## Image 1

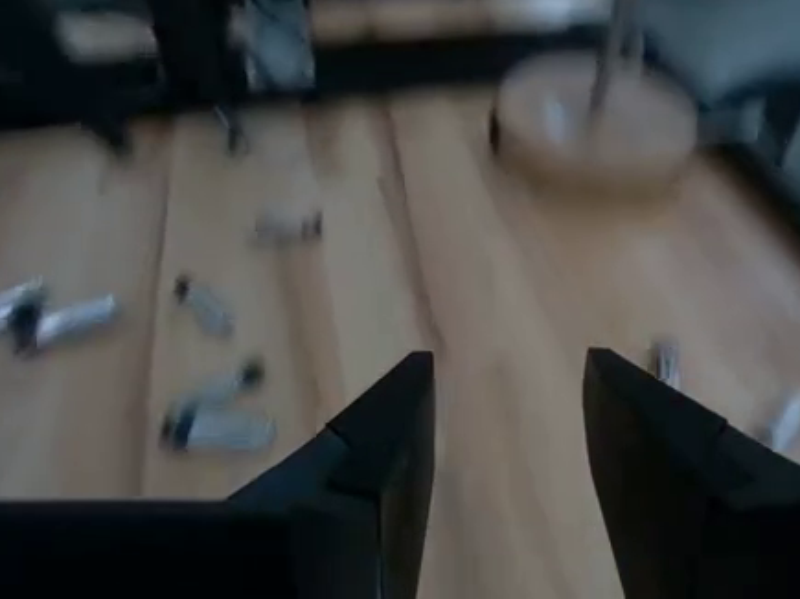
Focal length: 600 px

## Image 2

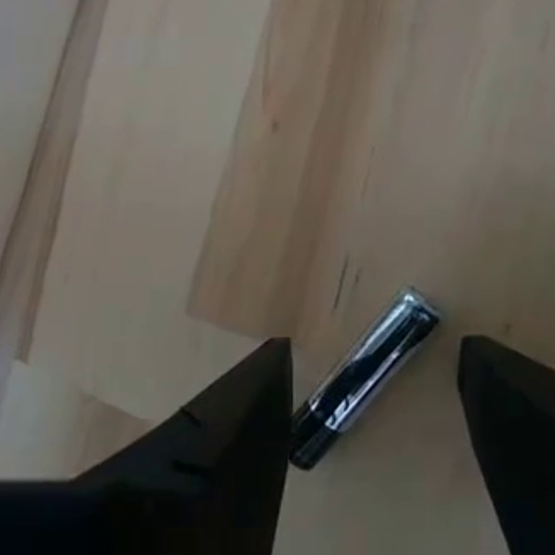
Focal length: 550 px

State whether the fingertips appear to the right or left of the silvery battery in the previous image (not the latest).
right
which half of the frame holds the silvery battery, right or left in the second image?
right
